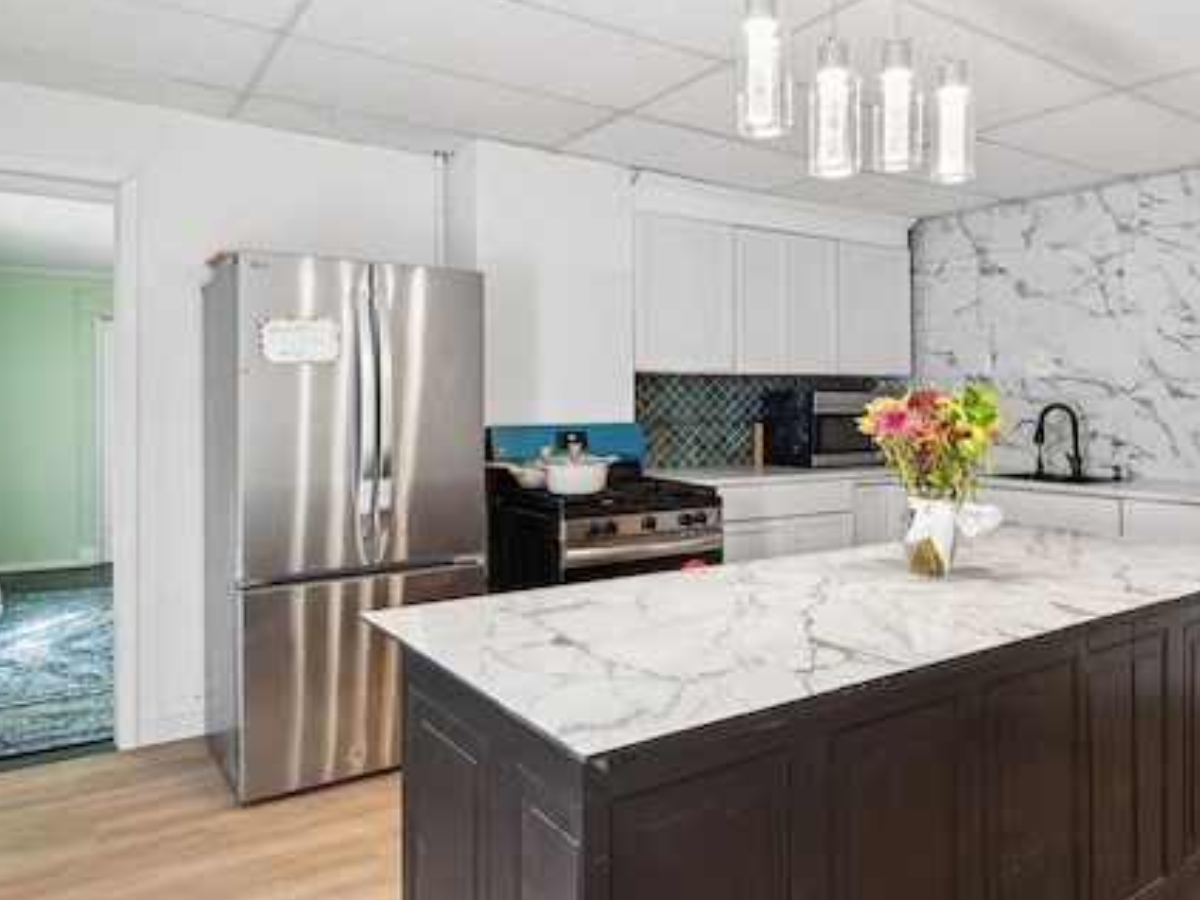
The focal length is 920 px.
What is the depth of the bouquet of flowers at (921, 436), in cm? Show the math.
Edge pixels: (858, 428), (1002, 428)
Physical span ~ 35.0 cm
Apparent span = 1002 - 858 = 144 px
Depth = focal length * physical span / apparent span = 920 * 35.0 / 144 = 223.6 cm
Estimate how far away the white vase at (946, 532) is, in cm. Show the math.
Edge pixels: (905, 520), (1003, 520)
Physical span ~ 23.8 cm
Apparent span = 1003 - 905 = 98 px
Depth = focal length * physical span / apparent span = 920 * 23.8 / 98 = 223.4 cm
